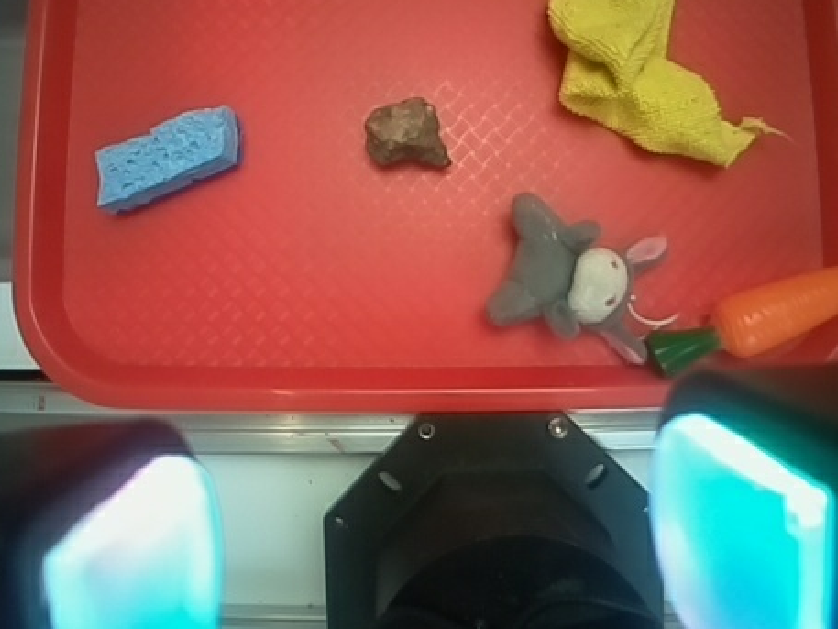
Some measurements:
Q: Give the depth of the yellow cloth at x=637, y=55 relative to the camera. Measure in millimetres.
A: 264 millimetres
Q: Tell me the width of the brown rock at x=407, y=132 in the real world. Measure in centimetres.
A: 3.4 centimetres
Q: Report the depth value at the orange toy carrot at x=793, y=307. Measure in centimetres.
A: 27.2 centimetres
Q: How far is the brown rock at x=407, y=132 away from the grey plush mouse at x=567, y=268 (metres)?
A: 0.091 metres
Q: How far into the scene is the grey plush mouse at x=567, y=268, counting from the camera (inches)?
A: 10.4 inches
